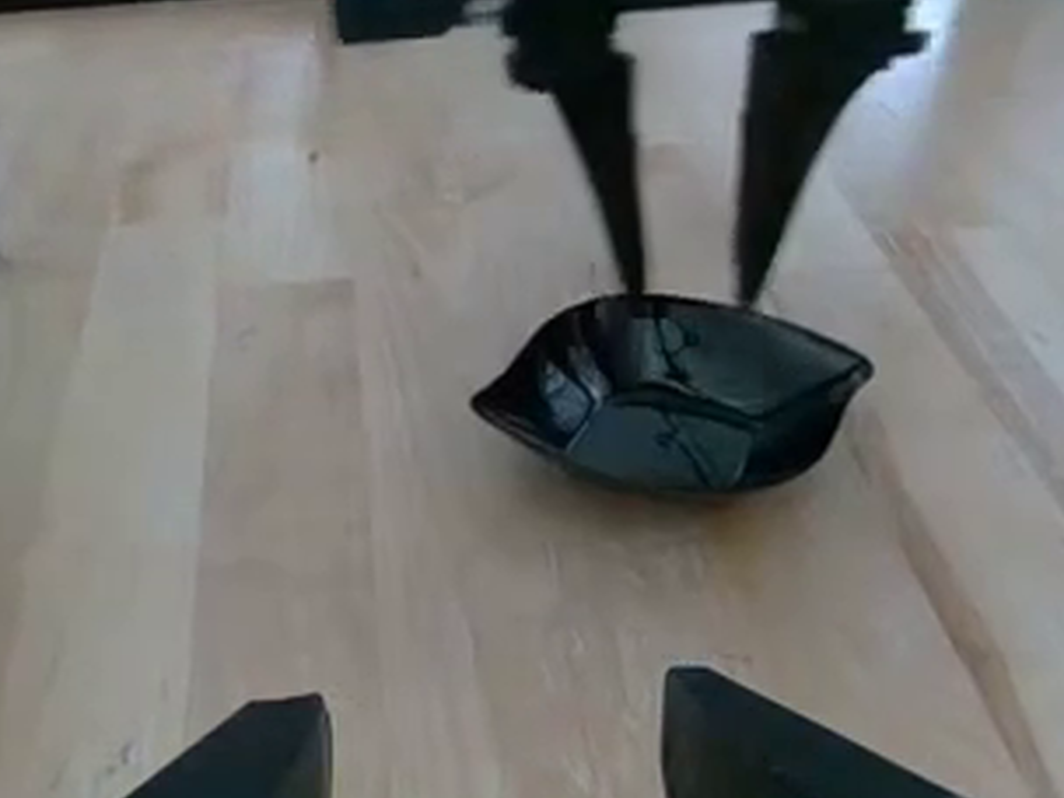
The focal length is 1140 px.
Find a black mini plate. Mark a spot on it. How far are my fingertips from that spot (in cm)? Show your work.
Where the fingertips would meet: pixel (485, 712), depth ≈ 11.0 cm
Black mini plate: pixel (677, 397), depth ≈ 29.6 cm
Forward = object depth - fingertip depth = 29.6 - 11.0 = 18.6 cm
Right of the fingertips ≈ 6.7 cm
Down from the fingertips ≈ -5.0 cm
Total distance = √(forward² + right² + down²) = √(18.6² + 6.7² + (-5.0)²) = 20.4 cm
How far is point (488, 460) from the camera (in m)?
0.33
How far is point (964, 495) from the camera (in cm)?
30.9
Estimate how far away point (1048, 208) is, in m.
0.41
